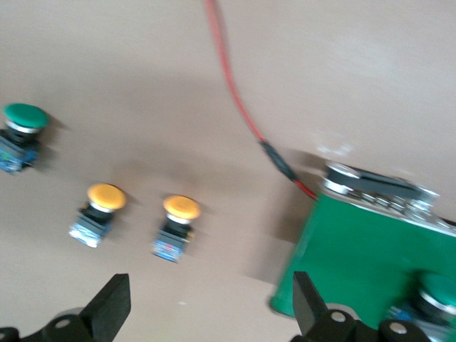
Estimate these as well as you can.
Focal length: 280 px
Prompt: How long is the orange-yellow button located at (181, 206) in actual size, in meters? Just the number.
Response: 0.043

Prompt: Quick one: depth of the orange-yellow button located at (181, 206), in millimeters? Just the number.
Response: 322

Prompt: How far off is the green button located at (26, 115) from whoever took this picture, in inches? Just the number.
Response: 11.8

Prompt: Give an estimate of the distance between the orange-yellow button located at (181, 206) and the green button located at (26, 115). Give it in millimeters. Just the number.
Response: 197

